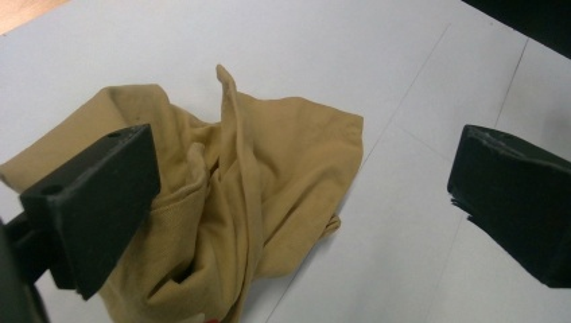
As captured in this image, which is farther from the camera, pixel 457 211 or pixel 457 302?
pixel 457 211

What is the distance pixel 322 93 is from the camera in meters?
0.28

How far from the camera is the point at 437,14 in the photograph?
1.175 ft

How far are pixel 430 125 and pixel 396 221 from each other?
0.357 ft

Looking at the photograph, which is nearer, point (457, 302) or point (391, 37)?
point (457, 302)

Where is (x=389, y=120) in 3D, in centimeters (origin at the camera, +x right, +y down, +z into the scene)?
(9.8, -3.9, 27.5)

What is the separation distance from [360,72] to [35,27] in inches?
11.62

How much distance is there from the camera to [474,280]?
8.79 inches

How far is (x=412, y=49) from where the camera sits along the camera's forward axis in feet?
1.06

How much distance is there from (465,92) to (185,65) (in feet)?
0.94

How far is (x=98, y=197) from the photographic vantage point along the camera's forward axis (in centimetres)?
6.2

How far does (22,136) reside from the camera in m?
0.21

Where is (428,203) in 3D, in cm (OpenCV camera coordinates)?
(12.0, 3.5, 24.5)

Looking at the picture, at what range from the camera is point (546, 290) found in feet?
0.76

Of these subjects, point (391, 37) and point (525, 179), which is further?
point (391, 37)

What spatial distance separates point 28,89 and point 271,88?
192 millimetres

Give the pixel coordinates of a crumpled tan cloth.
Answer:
(263, 194)

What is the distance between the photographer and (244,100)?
24.3 centimetres
